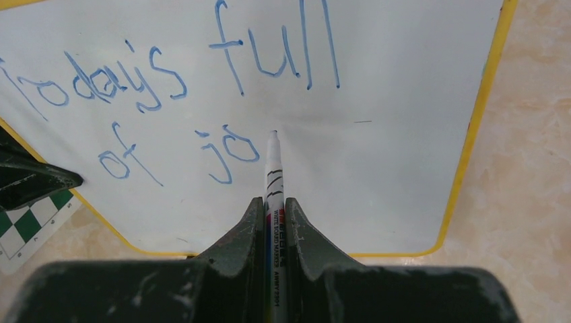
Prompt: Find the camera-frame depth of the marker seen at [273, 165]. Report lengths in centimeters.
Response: I'd say 15.9 cm.

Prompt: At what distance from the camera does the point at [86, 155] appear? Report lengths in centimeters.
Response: It's about 24.3 cm away.

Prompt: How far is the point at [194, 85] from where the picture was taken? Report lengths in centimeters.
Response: Depth: 18.5 cm.

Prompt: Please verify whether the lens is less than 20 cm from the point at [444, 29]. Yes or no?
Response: yes

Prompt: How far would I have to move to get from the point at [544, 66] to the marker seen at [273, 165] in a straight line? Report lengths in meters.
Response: About 0.324 m, straight-line.

